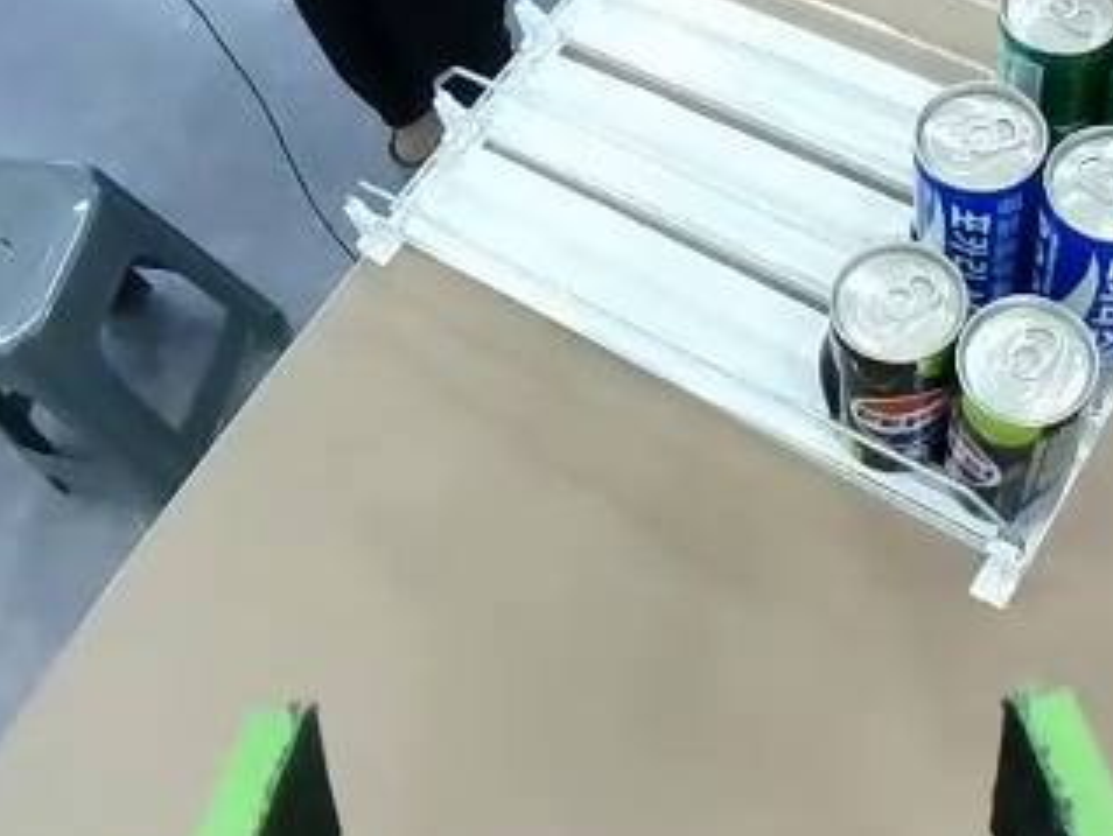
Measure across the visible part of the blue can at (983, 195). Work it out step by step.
Physical size ≈ 4.6 cm
Opposite edges: (918, 195), (1037, 195)
Apparent size = 1037 − 918 = 119 px
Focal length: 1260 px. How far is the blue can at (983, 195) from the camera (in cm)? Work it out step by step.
Depth = focal length × physical size / apparent size = 1260 × 4.6 / 119 = 48.7 cm
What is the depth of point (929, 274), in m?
0.462
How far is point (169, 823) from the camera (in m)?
0.536
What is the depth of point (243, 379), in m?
1.697
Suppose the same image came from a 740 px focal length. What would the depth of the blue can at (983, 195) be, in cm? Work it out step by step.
Depth = focal length × physical size / apparent size = 740 × 4.6 / 119 = 28.6 cm
